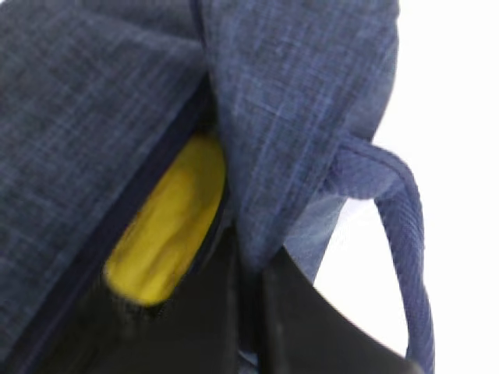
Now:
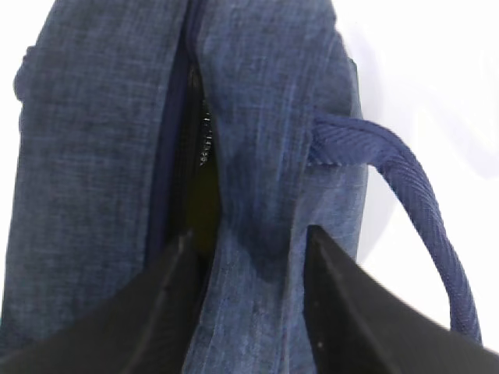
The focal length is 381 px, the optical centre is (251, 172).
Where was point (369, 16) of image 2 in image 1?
out of view
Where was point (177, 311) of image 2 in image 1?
on the gripper
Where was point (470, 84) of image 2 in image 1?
out of view
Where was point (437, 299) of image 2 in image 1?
out of view
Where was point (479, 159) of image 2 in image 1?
out of view
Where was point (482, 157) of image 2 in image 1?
out of view
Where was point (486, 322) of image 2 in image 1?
out of view
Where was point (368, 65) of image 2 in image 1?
out of view
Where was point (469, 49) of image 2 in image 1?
out of view
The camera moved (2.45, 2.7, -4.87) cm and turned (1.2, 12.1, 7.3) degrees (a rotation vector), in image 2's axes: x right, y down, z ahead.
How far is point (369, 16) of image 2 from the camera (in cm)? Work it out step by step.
In image 1: out of view, so can't triangulate
Depth ≈ 27.9 cm
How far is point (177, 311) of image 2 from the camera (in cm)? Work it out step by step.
In image 1: it moves with the camera, so can't triangulate
Depth ≈ 9.2 cm
